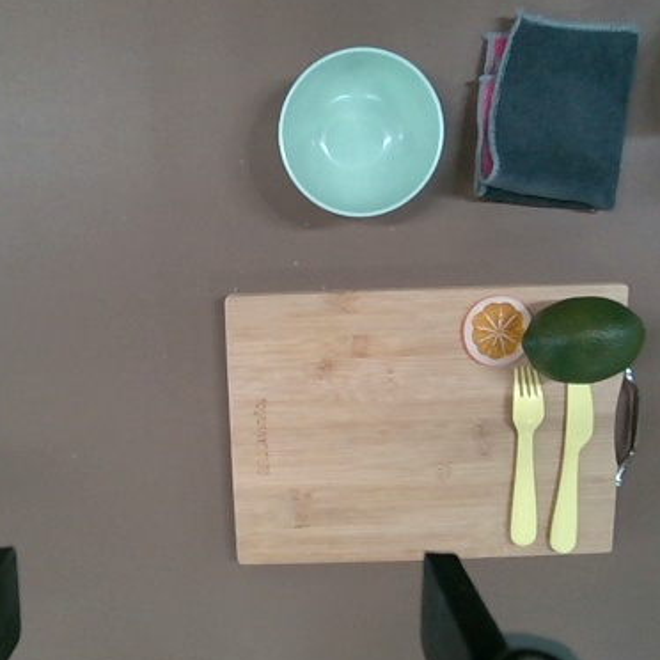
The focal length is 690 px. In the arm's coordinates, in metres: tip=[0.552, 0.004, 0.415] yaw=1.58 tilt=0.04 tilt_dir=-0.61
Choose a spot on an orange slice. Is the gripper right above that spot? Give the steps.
Orange slice: pixel (499, 320)
Spot straight below the gripper: (265, 317)
Error right in the image ≈ 0.190 m
Error up in the image ≈ -0.004 m
Image right, in the arm's axes = (cos(yaw), sin(yaw)) = (cos(1.58), sin(1.58)) = (-0.009, 1.000)
Image up, in the arm's axes = (-sin(yaw), cos(yaw)) = (-1.000, -0.009)
Move = error right × image right + error up × image up = 0.190 × (-0.009, 1.000) + (-0.004) × (-1.000, -0.009) = (0.002, 0.190) m
Target = tip + move = (0.552, 0.004) + (0.002, 0.190) = (0.554, 0.194) m
Distance to move = √(0.002² + 0.190²) = 0.190 m
Lined up (within 0.02 m)? 0.190 ≥ 0.02, so no
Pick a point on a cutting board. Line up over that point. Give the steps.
Cutting board: pixel (377, 439)
Spot straight below the gripper: (265, 317)
Error right in the image ≈ 0.093 m
Error up in the image ≈ -0.106 m
Image right, in the arm's axes = (cos(yaw), sin(yaw)) = (cos(1.58), sin(1.58)) = (-0.009, 1.000)
Image up, in the arm's axes = (-sin(yaw), cos(yaw)) = (-1.000, -0.009)
Move = error right × image right + error up × image up = 0.093 × (-0.009, 1.000) + (-0.106) × (-1.000, -0.009) = (0.105, 0.094) m
Target = tip + move = (0.552, 0.004) + (0.105, 0.094) = (0.657, 0.098) m
Distance to move = √(0.105² + 0.094²) = 0.141 m
Already lined up (within 0.02 m)? 0.141 ≥ 0.02, so no
